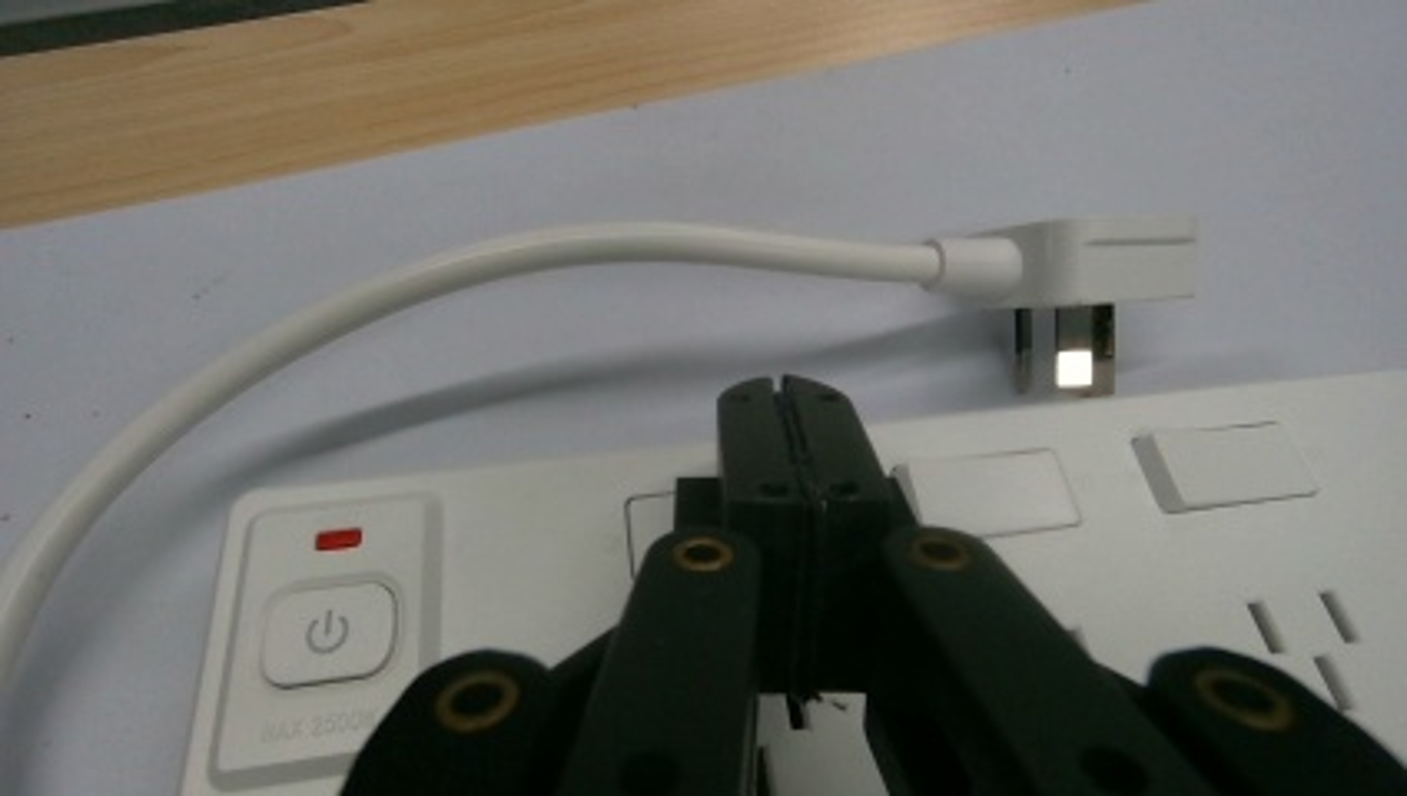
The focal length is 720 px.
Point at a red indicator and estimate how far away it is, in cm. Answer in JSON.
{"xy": [343, 538], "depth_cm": 10.9}
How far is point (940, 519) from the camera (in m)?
0.116
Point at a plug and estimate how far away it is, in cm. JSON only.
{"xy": [1073, 266], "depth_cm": 13.1}
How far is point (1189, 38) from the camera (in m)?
0.220
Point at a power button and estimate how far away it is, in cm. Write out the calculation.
Position in the image: (330, 631)
Opposite edges: (263, 643), (394, 624)
Apparent span = √((394 - 263)² + (643 - 624)²) = 132 px
Physical span ≈ 1.8 cm
Distance = focal length × physical span / apparent span = 720 × 1.8 / 132 = 9.8 cm
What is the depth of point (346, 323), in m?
0.121
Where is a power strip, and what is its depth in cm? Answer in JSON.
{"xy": [1202, 525], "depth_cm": 11.9}
